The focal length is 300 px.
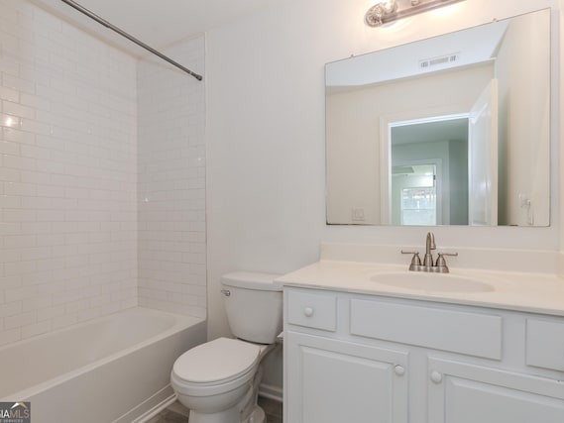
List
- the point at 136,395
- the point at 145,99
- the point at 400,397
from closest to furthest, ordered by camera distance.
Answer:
the point at 400,397 → the point at 136,395 → the point at 145,99

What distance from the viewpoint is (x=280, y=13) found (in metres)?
1.84

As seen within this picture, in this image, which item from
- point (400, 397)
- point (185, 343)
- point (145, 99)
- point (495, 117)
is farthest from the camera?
point (145, 99)

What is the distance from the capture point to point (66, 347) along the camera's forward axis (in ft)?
6.32

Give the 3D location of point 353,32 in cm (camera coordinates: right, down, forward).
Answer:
(39, -98, 164)

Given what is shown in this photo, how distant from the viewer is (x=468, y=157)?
4.63 feet

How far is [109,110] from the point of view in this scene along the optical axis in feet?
7.46

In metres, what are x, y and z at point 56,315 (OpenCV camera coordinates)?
(-1.45, 0.67, 1.93)

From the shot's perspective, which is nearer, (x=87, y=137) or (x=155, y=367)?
(x=155, y=367)

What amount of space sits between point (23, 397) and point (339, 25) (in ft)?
7.53

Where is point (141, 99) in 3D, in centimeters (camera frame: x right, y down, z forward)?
(-114, -91, 244)

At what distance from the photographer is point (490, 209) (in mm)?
1358

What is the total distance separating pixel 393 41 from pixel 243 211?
1283mm

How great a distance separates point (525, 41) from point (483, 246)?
91cm

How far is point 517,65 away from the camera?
51.8 inches

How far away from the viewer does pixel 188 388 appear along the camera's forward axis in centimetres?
130

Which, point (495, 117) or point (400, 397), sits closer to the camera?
point (400, 397)

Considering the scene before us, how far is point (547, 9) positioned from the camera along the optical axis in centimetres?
125

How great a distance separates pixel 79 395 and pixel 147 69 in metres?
2.23

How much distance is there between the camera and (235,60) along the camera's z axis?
6.58 feet

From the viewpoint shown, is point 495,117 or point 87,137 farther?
point 87,137

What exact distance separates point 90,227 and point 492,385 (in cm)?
238

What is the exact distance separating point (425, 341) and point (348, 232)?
2.41 feet
